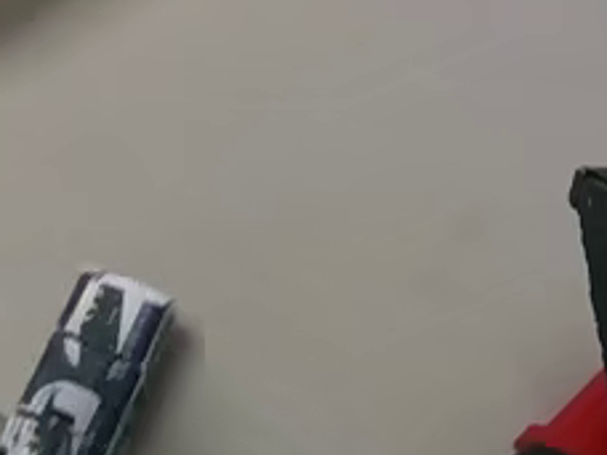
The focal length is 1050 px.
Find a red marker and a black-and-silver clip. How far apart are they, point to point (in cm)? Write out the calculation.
Red marker: pixel (563, 443), depth ≈ 16.0 cm
Black-and-silver clip: pixel (73, 397), depth ≈ 15.9 cm
Difference across the image ≈ 7.5 cm
Depth difference = 16.0 - 15.9 = 0.1 cm
Distance = √(difference across the image² + depth difference²) = √(7.5² + 0.1²) = 7.5 cm
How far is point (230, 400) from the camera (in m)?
0.172
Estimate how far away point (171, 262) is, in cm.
18.3
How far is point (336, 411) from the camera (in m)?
0.172
